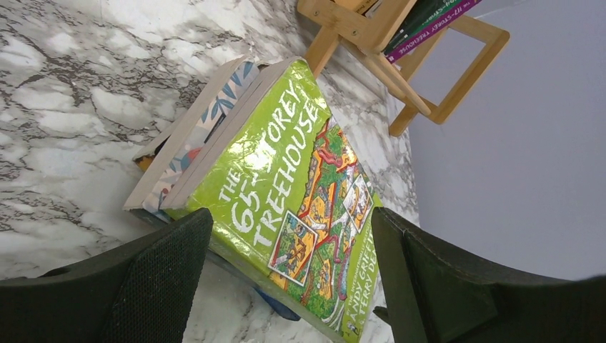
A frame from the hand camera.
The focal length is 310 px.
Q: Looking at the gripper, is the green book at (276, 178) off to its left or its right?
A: Left, no doubt.
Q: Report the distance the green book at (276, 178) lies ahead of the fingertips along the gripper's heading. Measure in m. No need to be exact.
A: 0.04m or so.
